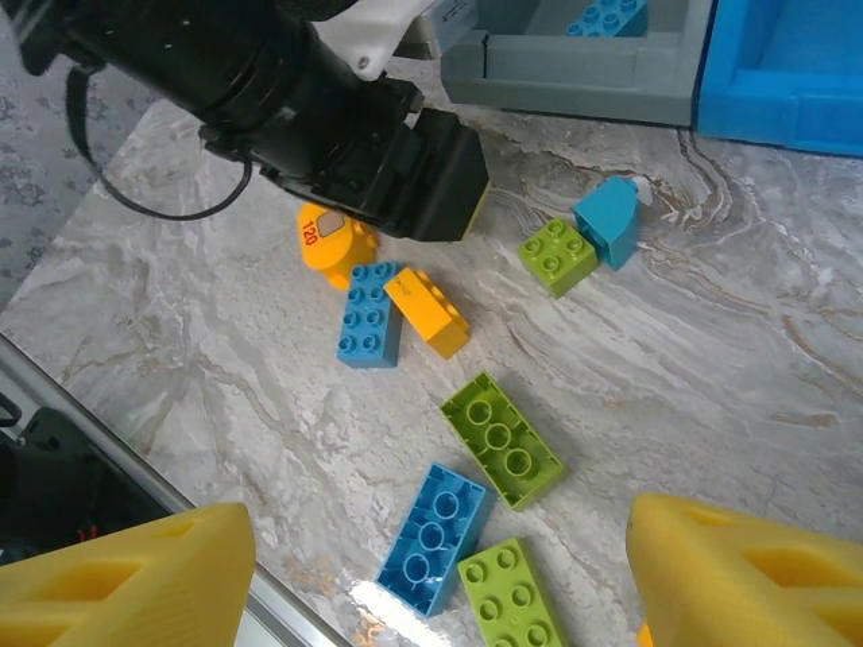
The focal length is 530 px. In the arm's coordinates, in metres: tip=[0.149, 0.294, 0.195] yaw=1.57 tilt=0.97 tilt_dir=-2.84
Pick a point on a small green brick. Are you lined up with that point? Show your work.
Small green brick: pixel (558, 256)
Spot straight below the gripper: (595, 561)
Gap right in the picture ≈ 0.007 m (measured in the arm's xy plane; from this camera angle, the point appears left of the landing spot)
Gap up in the picture ≈ 0.150 m
Picture right, in the arm's axes = (cos(yaw), sin(yaw)) = (cos(1.57), sin(1.57)) = (0.001, 1.000)
Picture up, in the arm's axes = (-sin(yaw), cos(yaw)) = (-1.000, 0.001)
Move = gap right × picture right + gap up × picture up = 0.007 × (0.001, 1.000) + 0.150 × (-1.000, 0.001) = (-0.150, 0.007) m
Goal = tip + move = (0.149, 0.294) + (-0.150, 0.007) = (-0.001, 0.301) m
Length of the move = √((-0.150)² + 0.007²) = 0.150 m
Lined up (within 0.02 m)? 0.150 ≥ 0.02, so no
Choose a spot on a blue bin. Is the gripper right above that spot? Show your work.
Blue bin: pixel (780, 81)
Spot straight below the gripper: (595, 561)
Gap right in the picture ≈ 0.120 m
Gap up in the picture ≈ 0.190 m
Picture right, in the arm's axes = (cos(yaw), sin(yaw)) = (cos(1.57), sin(1.57)) = (0.001, 1.000)
Picture up, in the arm's axes = (-sin(yaw), cos(yaw)) = (-1.000, 0.001)
Move = gap right × picture right + gap up × picture up = 0.120 × (0.001, 1.000) + 0.190 × (-1.000, 0.001) = (-0.190, 0.120) m
Goal = tip + move = (0.149, 0.294) + (-0.190, 0.120) = (-0.041, 0.414) m
Length of the move = √((-0.190)² + 0.120²) = 0.225 m
Lined up (within 0.02 m)? 0.225 ≥ 0.02, so no
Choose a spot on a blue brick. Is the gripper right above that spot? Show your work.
Blue brick: pixel (451, 511)
Spot straight below the gripper: (595, 561)
Gap right in the picture ≈ -0.063 m
Gap up in the picture ≈ 0.024 m
Picture right, in the arm's axes = (cos(yaw), sin(yaw)) = (cos(1.57), sin(1.57)) = (0.001, 1.000)
Picture up, in the arm's axes = (-sin(yaw), cos(yaw)) = (-1.000, 0.001)
Move = gap right × picture right + gap up × picture up = -0.063 × (0.001, 1.000) + 0.024 × (-1.000, 0.001) = (-0.024, -0.063) m
Goal = tip + move = (0.149, 0.294) + (-0.024, -0.063) = (0.125, 0.231) m
Length of the move = √((-0.024)² + (-0.063)²) = 0.067 m
Lined up (within 0.02 m)? 0.067 ≥ 0.02, so no
